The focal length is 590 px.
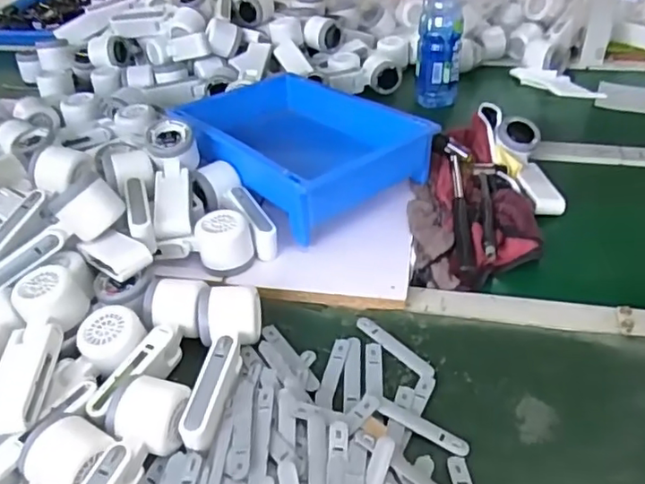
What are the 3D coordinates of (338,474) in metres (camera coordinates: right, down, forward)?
(0.012, 0.177, 0.448)

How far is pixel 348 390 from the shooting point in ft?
1.76

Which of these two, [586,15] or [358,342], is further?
[586,15]

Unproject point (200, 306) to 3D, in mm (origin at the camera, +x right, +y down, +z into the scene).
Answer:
(-119, 62, 570)

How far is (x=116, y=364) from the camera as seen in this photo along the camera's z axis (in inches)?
20.98

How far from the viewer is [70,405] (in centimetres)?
50.4

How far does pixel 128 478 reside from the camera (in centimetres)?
45.9

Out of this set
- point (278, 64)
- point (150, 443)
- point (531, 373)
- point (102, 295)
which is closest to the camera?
point (150, 443)

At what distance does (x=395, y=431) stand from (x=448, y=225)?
0.916ft

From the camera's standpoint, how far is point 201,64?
3.476 feet

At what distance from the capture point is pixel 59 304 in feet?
1.81

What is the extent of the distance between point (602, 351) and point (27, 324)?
0.54 meters

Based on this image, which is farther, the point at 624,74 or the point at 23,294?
the point at 624,74

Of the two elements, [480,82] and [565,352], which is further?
[480,82]

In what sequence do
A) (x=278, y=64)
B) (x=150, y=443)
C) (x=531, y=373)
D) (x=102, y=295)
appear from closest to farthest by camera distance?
(x=150, y=443) → (x=531, y=373) → (x=102, y=295) → (x=278, y=64)

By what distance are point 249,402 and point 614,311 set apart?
375 millimetres

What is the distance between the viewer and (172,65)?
3.540 feet

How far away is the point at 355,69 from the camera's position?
1046mm

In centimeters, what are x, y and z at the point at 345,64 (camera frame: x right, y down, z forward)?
(4.1, -31.7, 105.3)

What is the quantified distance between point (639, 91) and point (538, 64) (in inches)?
6.86

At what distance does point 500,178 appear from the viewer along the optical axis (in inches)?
30.28

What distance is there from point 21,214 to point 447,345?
483 millimetres

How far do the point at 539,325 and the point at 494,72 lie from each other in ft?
2.17
